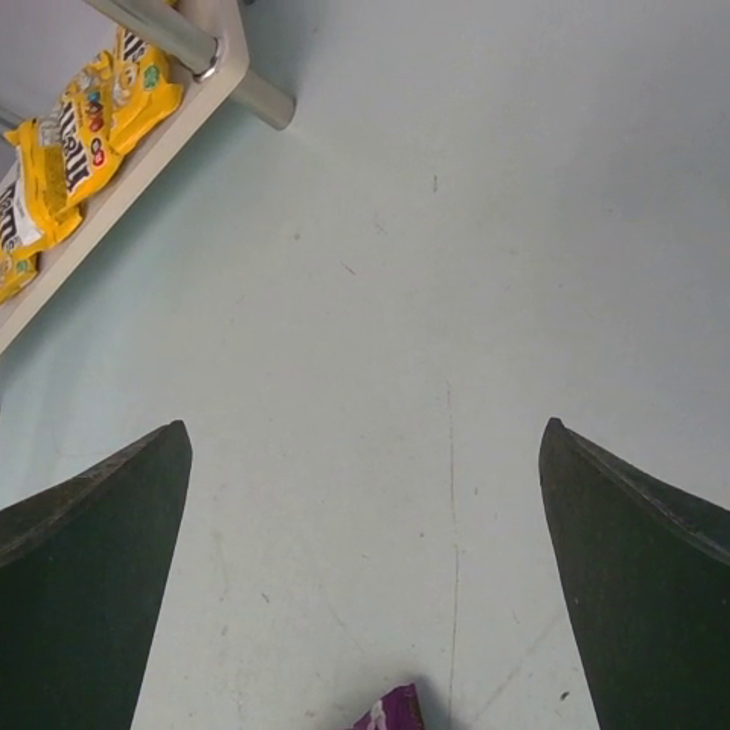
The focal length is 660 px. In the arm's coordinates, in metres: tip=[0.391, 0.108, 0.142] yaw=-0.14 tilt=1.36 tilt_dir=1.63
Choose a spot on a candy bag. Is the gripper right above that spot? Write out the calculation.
Candy bag: pixel (146, 95)
Where the gripper would land: (603, 512)
Error right in the image ≈ -0.216 m
Error up in the image ≈ 0.269 m
Image right, in the arm's axes = (cos(yaw), sin(yaw)) = (cos(-0.14), sin(-0.14)) = (0.990, -0.140)
Image up, in the arm's axes = (-sin(yaw), cos(yaw)) = (0.140, 0.990)
Move = error right × image right + error up × image up = -0.216 × (0.990, -0.140) + 0.269 × (0.140, 0.990) = (-0.176, 0.297) m
Goal = tip + move = (0.391, 0.108) + (-0.176, 0.297) = (0.215, 0.405) m
Distance to move = √((-0.176)² + 0.297²) = 0.345 m
Lined up (within 0.02 m)? 0.345 ≥ 0.02, so no
